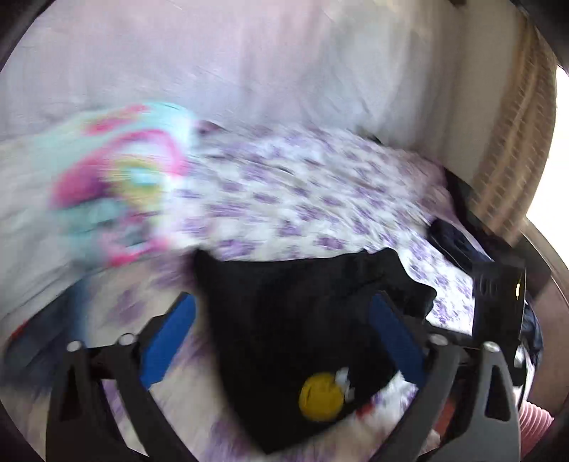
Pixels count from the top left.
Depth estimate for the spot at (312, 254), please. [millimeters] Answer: 332 millimetres from the camera.
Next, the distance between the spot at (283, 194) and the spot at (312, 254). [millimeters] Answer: Somewhere around 181 millimetres.
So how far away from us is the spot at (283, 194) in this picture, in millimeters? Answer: Its depth is about 464 millimetres.
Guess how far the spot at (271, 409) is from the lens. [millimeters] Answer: It's roughly 132 millimetres from the lens.
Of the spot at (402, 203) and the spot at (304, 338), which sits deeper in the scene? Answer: The spot at (402, 203) is deeper.
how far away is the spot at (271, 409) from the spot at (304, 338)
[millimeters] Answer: They're about 78 millimetres apart.
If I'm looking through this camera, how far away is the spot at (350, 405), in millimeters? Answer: Roughly 142 millimetres.
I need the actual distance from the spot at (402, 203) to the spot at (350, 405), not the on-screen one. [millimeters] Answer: They're about 598 millimetres apart.
